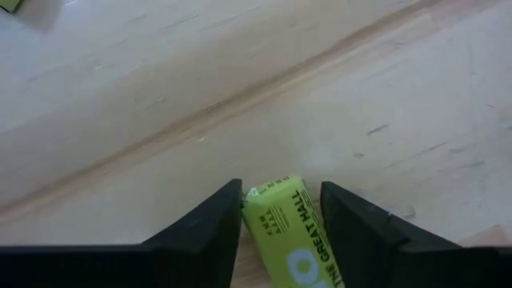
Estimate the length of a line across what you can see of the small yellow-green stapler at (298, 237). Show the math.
Physical size: about 2.6 cm
Opposite edges: (260, 253), (323, 227)
Size in the image = sqrt((323 - 260)^2 + (253 - 227)^2) = 68 px
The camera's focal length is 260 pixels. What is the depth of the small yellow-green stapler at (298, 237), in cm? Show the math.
Distance = focal length * physical size / size in the image = 260 * 2.6 / 68 = 9.9 cm
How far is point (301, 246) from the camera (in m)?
0.096
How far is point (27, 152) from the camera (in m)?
0.119
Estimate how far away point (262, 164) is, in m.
0.121
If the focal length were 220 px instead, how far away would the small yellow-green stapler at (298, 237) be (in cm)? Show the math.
Distance = focal length * physical size / size in the image = 220 * 2.6 / 68 = 8.4 cm
